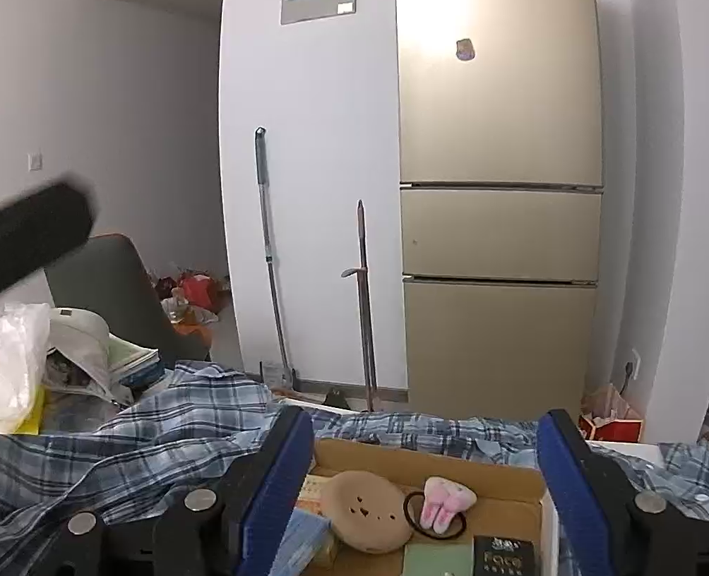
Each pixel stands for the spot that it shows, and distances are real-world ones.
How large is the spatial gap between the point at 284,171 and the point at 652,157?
1.409m

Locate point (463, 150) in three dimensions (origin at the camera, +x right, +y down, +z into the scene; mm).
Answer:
(267, -350, 1035)

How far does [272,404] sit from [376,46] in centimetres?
145.1

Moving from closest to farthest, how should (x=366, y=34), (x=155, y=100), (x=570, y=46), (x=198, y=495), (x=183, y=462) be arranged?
(x=198, y=495), (x=183, y=462), (x=570, y=46), (x=366, y=34), (x=155, y=100)

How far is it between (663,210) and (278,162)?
1.464m

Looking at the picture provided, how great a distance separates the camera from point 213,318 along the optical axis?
9.554 feet

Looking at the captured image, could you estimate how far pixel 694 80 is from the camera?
0.816 meters

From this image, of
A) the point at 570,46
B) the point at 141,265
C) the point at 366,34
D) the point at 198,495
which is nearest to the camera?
the point at 198,495

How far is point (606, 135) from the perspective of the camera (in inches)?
52.57

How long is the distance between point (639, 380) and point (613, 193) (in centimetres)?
70.1

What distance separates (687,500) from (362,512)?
11.03 inches

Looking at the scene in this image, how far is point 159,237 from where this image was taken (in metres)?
3.092

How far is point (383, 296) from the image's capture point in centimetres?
176.1

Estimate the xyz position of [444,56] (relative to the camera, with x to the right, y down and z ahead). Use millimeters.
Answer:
(209, -594, 977)

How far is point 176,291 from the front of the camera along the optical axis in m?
2.886

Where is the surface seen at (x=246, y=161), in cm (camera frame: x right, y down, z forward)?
(-48.1, -54.9, 180.7)

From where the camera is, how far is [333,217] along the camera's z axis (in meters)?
1.743

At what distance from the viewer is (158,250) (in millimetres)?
3100

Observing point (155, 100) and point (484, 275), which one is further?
point (155, 100)

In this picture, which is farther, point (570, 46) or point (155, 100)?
point (155, 100)

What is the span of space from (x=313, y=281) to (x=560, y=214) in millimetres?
1115

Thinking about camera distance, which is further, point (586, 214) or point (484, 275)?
point (484, 275)

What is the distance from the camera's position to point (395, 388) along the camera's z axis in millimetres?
1860
